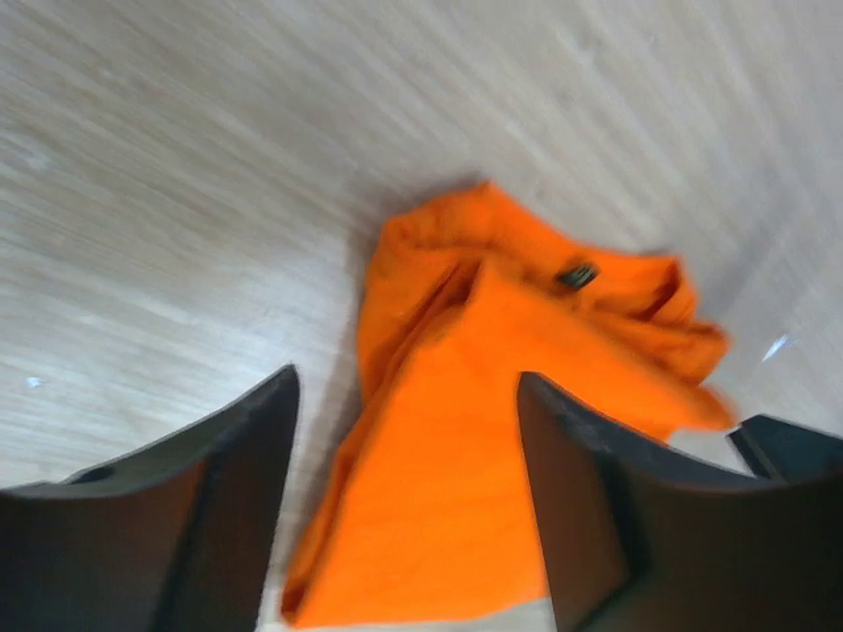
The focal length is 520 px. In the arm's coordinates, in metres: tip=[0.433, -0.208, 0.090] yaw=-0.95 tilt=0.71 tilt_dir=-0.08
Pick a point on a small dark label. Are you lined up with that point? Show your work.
Small dark label: pixel (574, 275)
Spot straight below the gripper: (322, 308)
Gap right in the image ≈ 0.125 m
Gap up in the image ≈ 0.001 m
Image right, in the arm's axes = (cos(yaw), sin(yaw)) = (cos(-0.95), sin(-0.95)) = (0.582, -0.813)
Image up, in the arm's axes = (-sin(yaw), cos(yaw)) = (0.813, 0.582)
Move = gap right × image right + gap up × image up = 0.125 × (0.582, -0.813) + 0.001 × (0.813, 0.582) = (0.074, -0.101) m
Goal = tip + move = (0.433, -0.208) + (0.074, -0.101) = (0.507, -0.309) m
Distance to move = √(0.074² + (-0.101)²) = 0.125 m
Lined up (within 0.02 m)? 0.125 ≥ 0.02, so no
